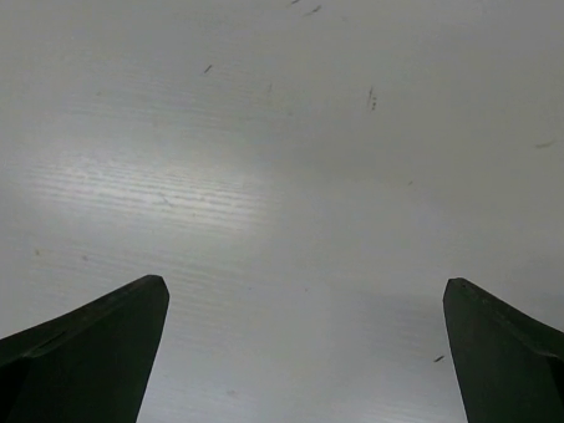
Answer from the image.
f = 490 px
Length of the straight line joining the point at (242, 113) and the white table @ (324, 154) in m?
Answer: roughly 0.064 m
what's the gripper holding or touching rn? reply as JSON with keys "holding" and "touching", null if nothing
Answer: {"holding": null, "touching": null}
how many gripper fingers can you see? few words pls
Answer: two fingers
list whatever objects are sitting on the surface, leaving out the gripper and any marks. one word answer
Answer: none
